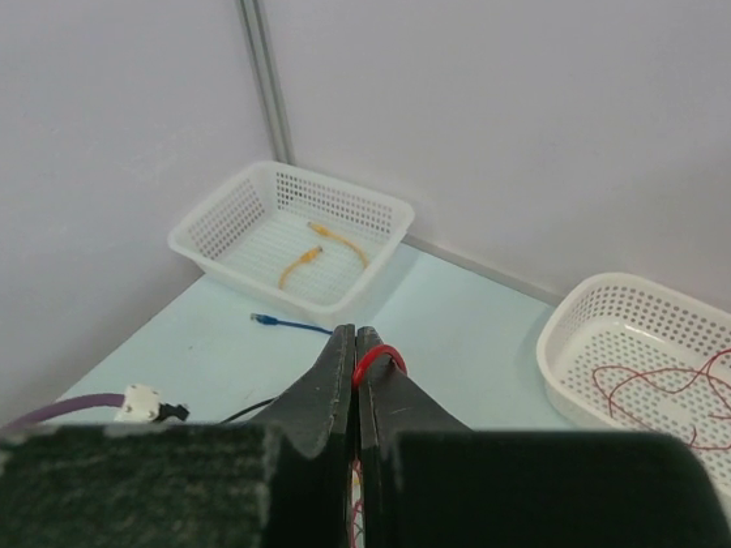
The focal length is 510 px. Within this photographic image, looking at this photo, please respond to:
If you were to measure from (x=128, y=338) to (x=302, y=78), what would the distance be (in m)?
0.520

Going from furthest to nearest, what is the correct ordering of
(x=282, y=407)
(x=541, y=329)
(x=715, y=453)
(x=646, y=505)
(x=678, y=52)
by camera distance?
(x=541, y=329) → (x=715, y=453) → (x=678, y=52) → (x=282, y=407) → (x=646, y=505)

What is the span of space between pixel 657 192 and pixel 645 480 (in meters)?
0.696

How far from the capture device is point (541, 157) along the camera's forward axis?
2.268 ft

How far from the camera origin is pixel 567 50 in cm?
58.3

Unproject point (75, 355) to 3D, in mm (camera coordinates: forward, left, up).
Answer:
(813, 470, -132)

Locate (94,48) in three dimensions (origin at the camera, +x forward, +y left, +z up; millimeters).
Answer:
(660, 355, 295)

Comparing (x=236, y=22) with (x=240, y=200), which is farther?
(x=240, y=200)

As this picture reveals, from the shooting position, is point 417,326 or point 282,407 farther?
point 417,326

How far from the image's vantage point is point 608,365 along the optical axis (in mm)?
720

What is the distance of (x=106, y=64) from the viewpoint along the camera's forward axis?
68.0 cm

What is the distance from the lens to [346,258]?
0.903 metres

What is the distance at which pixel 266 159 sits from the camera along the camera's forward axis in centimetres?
100.3

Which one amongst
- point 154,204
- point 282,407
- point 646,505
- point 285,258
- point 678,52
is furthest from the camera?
point 285,258

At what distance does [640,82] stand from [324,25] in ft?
1.469

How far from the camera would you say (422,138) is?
2.605 feet

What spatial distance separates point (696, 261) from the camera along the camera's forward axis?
655 millimetres

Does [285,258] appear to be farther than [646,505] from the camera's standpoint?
Yes

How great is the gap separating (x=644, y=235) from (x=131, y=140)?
2.415ft

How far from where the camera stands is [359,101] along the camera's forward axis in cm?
81.8

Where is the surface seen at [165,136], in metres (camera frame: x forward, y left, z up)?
(0.797, 0.315, 0.217)

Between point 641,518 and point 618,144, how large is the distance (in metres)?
0.677

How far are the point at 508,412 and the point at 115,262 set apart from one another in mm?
640
